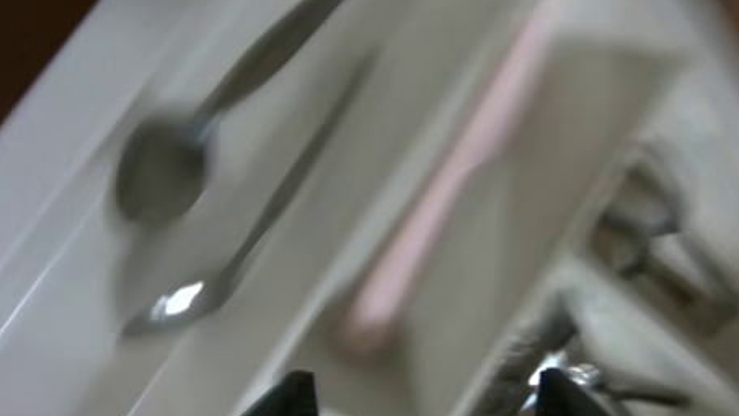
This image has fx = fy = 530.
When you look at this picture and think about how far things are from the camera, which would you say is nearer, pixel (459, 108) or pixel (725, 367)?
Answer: pixel (459, 108)
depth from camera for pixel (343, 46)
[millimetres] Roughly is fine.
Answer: 198 mm
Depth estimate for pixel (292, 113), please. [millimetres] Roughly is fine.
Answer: 197 mm
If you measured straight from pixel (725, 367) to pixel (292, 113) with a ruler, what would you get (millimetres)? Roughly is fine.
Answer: 340 mm
